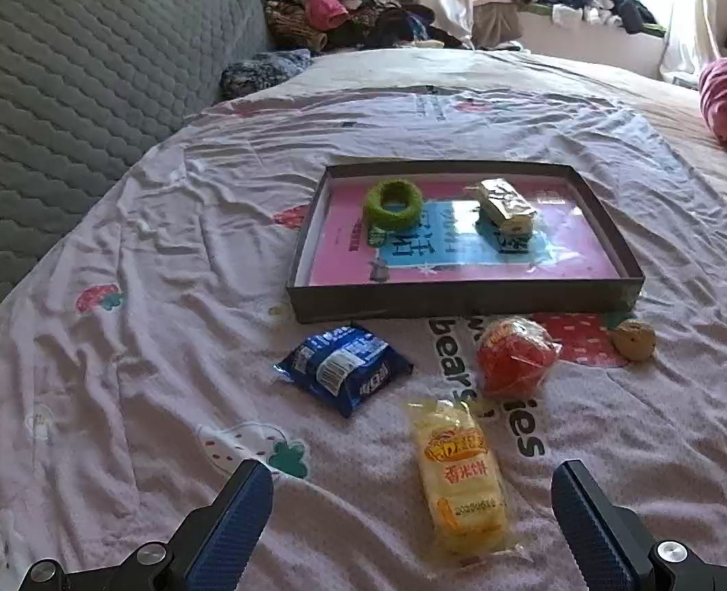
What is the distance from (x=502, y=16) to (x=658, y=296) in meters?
2.593

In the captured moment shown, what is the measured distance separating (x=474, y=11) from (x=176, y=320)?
8.543ft

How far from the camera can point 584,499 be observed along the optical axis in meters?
0.084

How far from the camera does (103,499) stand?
22.8 cm

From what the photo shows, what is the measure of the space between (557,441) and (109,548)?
298 millimetres

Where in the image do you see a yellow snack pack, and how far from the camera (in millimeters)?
(505, 204), 410 millimeters

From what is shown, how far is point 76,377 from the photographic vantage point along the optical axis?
31.8 centimetres

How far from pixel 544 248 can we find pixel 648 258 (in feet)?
0.385

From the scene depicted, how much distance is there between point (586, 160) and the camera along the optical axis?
0.526 m

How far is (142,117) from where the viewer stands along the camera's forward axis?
32.11 inches

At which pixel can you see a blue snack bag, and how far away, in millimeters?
[344,367], 278 millimeters

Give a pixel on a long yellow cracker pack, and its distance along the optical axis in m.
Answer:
[466,486], 0.193 m

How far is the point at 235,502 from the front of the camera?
92mm

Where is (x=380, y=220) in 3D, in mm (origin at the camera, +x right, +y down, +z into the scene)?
(16, -76, 425)

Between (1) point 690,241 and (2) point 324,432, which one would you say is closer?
(2) point 324,432

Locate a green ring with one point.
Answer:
(394, 202)

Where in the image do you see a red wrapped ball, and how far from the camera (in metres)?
(516, 357), 0.237 metres

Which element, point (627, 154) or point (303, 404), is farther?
point (627, 154)

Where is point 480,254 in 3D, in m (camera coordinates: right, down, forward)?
(0.110, -0.040, 0.391)

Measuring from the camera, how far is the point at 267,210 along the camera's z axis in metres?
0.500

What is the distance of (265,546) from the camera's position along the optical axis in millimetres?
203

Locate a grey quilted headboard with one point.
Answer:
(12, 108)

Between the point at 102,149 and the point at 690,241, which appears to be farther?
the point at 102,149
